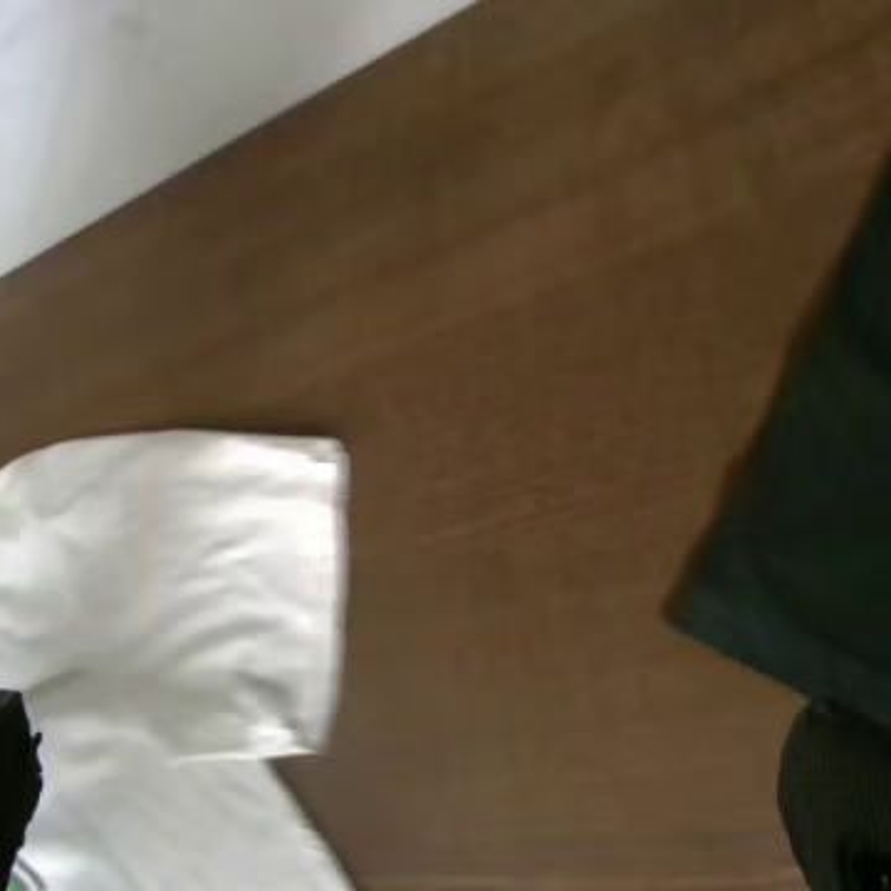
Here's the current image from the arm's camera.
(1) How much farther forward along the approach axis is the white cloth at [122, 582] than the fingertips?
A. 0.310 meters
B. 0.554 meters
Solution: A
(2) sideways offset the white cloth at [122, 582] vs gripper
A. 0.165 meters to the right
B. 0.165 meters to the left
Solution: B
